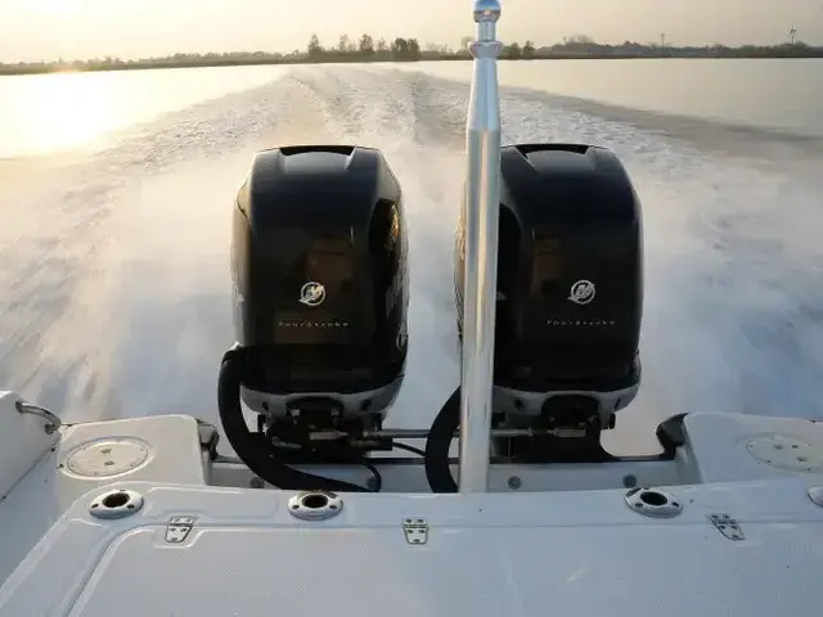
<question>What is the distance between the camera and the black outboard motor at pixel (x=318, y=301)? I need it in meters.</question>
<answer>3.93</answer>
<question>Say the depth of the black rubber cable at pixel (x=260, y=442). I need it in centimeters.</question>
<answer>399</answer>
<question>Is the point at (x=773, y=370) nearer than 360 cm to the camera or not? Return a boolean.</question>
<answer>false</answer>
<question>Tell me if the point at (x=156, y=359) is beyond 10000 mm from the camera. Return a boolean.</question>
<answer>false</answer>
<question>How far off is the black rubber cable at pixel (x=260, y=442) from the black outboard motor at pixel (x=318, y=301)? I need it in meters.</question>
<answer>0.45</answer>
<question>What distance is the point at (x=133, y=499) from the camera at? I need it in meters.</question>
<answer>3.09</answer>
